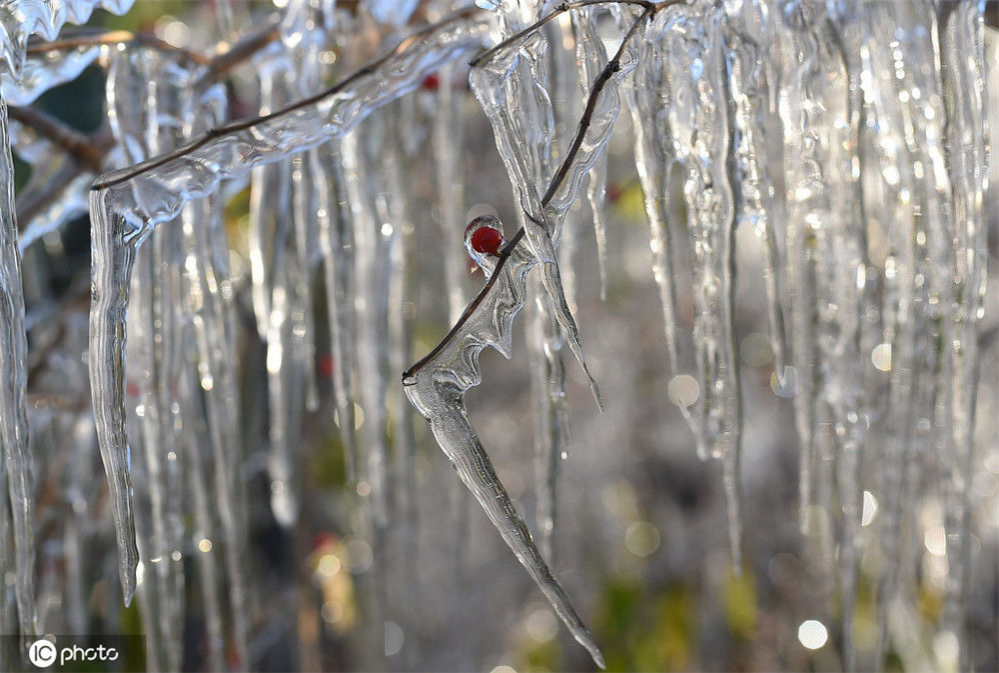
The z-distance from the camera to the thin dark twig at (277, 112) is 37.7 cm.
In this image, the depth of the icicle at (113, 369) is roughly 35.6 cm.
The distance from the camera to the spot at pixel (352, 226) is 47.9 cm.
